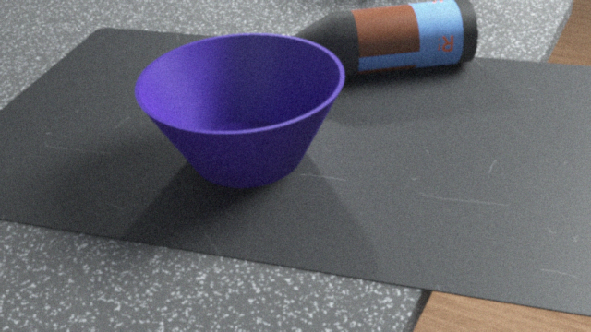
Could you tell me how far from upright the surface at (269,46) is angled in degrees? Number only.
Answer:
25
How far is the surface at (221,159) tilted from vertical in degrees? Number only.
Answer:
26
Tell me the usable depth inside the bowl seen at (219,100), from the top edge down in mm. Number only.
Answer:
69
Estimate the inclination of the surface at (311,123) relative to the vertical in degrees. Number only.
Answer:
26
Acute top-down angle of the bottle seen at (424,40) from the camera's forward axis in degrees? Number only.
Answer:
84
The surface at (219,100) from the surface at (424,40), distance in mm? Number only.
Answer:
209
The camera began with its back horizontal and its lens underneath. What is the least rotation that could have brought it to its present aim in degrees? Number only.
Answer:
55
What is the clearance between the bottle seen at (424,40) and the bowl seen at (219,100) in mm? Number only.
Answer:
52
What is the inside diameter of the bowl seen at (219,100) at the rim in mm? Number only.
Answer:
160
